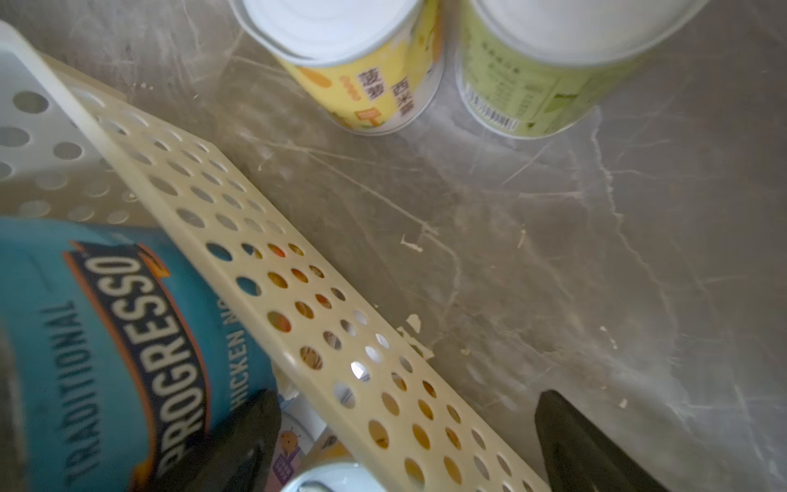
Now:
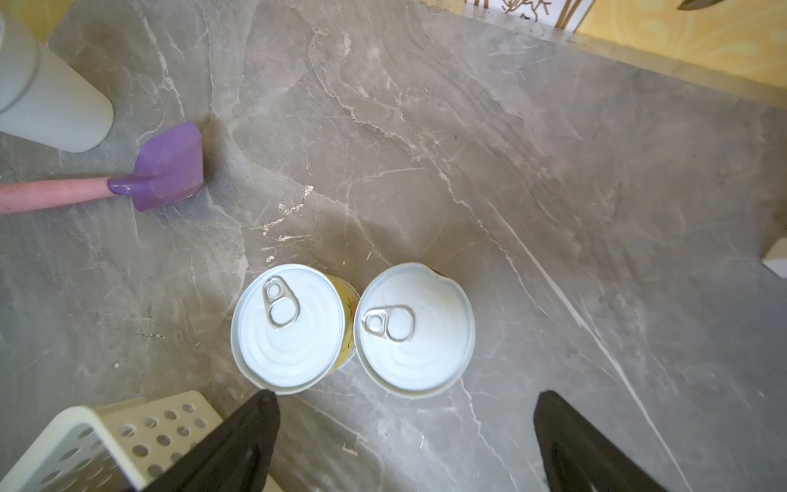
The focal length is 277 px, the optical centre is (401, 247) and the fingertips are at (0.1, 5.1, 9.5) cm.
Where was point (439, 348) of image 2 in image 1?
out of view
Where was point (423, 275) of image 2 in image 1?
out of view
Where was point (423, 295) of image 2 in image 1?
out of view
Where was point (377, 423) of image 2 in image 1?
[454, 210]
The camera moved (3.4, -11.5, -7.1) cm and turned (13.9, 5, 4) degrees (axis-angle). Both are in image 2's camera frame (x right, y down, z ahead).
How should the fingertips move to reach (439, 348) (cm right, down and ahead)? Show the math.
Same point in image 1: out of view, so can't triangulate
Estimated depth ~ 17.0 cm
Right of the camera ~ 2.3 cm
Down from the camera ~ 5.8 cm
Offset = (right, down, depth) - fingertips = (2.3, 5.8, 17.0) - (0.1, 5.1, 9.5) = (2.2, 0.7, 7.5) cm
Would the fingertips close on that exact spot? no
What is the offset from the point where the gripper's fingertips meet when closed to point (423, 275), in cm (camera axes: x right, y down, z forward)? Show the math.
Same point in image 1: out of view, so can't triangulate
Estimated depth ~ 17.8 cm
Right of the camera = (x - centre x) * depth / focal length = (423 - 401) * 17.8 / 277 = 1.4 cm
Down from the camera = (y - centre y) * depth / focal length = (275 - 247) * 17.8 / 277 = 1.8 cm
Offset = (right, down, depth) - fingertips = (1.4, 1.8, 17.8) - (0.1, 5.1, 9.5) = (1.3, -3.3, 8.3) cm
Would the fingertips close on that exact spot? no
